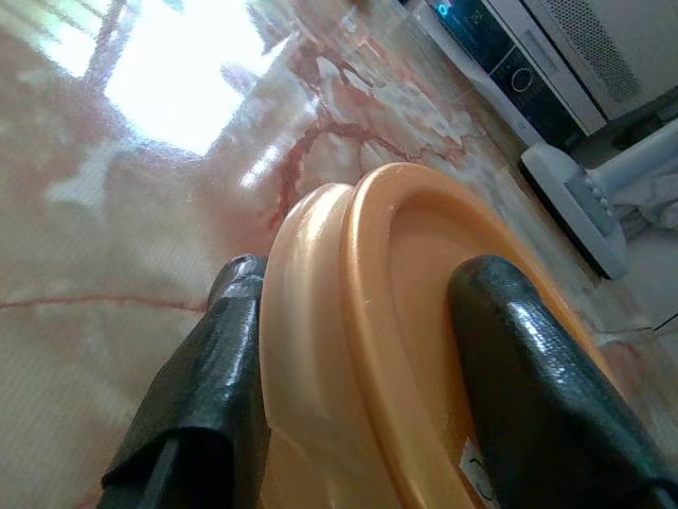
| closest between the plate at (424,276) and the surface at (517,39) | The plate at (424,276). |
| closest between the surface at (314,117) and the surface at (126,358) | The surface at (126,358). |
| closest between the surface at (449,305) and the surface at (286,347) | The surface at (286,347). |
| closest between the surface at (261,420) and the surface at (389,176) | The surface at (261,420). |
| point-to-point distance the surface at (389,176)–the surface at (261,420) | 6 centimetres. |
